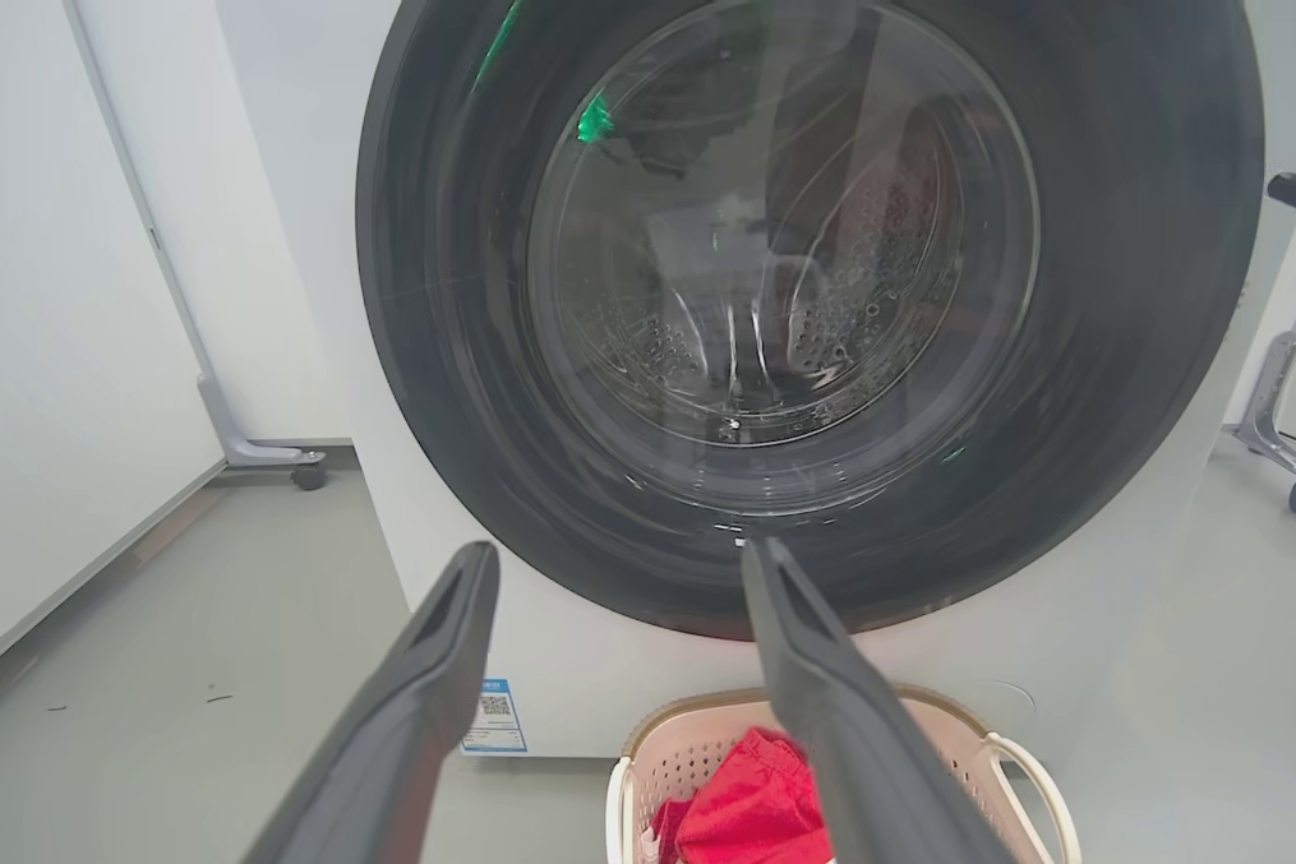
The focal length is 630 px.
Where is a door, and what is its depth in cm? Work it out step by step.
Pixel: (1135, 320)
Endpoints: (368, 319), (1228, 319)
Size in the image = 1228 - 368 = 860 px
Actual size ≈ 40.8 cm
Distance = focal length * actual size / size in the image = 630 * 40.8 / 860 = 29.9 cm
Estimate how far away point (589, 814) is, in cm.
51.7
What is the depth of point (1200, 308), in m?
0.266
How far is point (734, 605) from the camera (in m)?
0.395
